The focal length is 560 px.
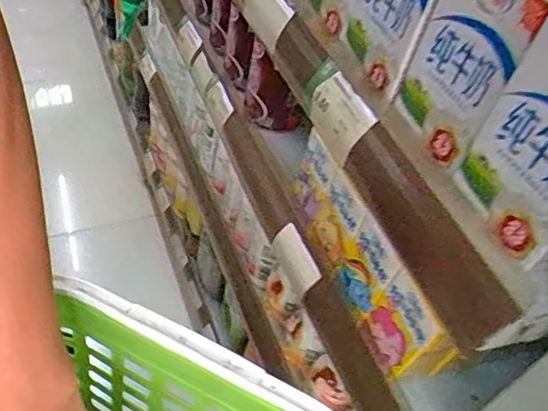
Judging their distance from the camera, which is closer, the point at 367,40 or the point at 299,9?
the point at 367,40

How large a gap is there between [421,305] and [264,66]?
29.6 centimetres

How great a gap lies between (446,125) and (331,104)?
0.089 metres

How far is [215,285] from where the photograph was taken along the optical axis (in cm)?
100.9

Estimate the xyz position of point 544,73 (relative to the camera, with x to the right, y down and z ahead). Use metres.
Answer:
(0.114, -0.055, 0.265)

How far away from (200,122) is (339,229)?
41.9 centimetres

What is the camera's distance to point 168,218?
45.61 inches

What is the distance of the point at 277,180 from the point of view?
1.781 ft

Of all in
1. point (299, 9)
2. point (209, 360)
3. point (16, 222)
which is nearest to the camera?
point (16, 222)

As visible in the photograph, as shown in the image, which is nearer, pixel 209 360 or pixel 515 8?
pixel 515 8

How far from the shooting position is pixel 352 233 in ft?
1.417

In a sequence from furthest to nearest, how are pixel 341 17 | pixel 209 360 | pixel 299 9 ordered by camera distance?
pixel 299 9 > pixel 341 17 > pixel 209 360

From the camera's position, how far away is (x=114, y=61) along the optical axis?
4.934 ft

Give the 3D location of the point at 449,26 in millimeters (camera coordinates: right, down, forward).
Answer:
(88, -91, 313)

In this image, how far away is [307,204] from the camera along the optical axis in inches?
19.38

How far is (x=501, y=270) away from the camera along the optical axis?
294mm

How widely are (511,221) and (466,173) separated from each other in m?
0.035

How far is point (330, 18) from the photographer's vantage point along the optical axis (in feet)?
1.337

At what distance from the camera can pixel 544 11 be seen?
10.56 inches

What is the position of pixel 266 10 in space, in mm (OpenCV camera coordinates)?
(-8, -156, 465)

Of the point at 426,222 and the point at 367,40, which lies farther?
the point at 367,40

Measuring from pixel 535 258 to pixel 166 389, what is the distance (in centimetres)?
24.7
